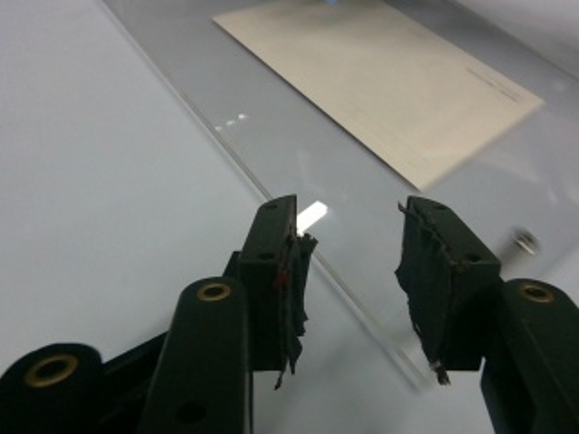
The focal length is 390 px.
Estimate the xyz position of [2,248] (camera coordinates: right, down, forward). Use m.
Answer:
(-0.111, 0.012, 0.159)

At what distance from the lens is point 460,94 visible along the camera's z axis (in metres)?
0.249

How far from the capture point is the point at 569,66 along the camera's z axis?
0.940 ft

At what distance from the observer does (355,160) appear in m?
0.204

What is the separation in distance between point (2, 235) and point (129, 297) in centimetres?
5.9

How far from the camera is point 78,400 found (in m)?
0.054

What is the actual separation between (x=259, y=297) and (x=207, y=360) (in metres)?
0.021

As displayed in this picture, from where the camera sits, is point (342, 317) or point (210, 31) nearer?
point (342, 317)

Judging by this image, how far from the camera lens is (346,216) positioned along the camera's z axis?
18.1cm

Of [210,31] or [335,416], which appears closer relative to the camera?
[335,416]

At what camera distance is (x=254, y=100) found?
226 millimetres

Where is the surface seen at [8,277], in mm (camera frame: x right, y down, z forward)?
(-104, 22, 151)

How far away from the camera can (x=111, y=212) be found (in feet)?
0.566

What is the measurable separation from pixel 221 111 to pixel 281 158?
0.047 meters

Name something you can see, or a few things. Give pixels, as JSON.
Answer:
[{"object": "clear sheet", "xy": [294, 143]}]

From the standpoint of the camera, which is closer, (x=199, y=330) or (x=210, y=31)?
(x=199, y=330)

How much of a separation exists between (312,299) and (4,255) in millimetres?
119

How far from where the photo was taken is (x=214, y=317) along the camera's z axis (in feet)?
0.215
